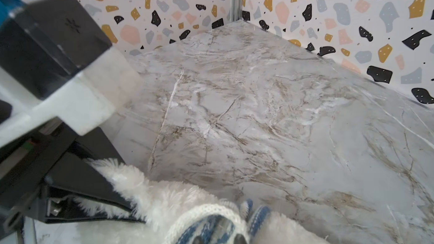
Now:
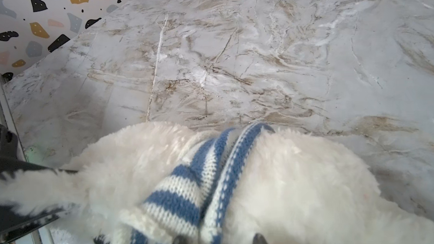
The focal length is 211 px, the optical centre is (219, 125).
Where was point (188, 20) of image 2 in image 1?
[200, 79]
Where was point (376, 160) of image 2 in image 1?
[341, 230]
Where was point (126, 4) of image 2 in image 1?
[148, 53]
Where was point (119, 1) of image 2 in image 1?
[142, 48]
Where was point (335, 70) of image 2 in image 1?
[315, 148]
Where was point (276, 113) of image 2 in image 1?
[265, 174]
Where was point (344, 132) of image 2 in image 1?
[318, 201]
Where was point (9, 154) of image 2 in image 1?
moved
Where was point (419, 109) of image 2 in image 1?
[377, 193]
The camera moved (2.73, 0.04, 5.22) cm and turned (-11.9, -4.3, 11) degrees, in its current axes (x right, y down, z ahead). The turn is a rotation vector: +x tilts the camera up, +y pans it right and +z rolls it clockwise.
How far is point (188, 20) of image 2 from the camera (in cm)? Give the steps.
In image 1: (200, 79)
Lens distortion: small, but non-square pixels can throw off triangulation
Depth ≈ 45.0 cm
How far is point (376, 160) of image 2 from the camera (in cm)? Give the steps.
In image 1: (341, 230)
Lens distortion: small, but non-square pixels can throw off triangulation
Depth ≈ 24.0 cm
